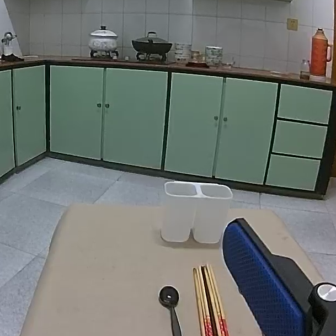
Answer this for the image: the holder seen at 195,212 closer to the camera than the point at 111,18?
yes

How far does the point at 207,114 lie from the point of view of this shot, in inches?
87.1

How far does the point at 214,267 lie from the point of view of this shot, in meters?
0.694

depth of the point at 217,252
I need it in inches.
29.5

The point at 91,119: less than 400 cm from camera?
yes

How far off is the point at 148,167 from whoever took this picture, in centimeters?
244.1

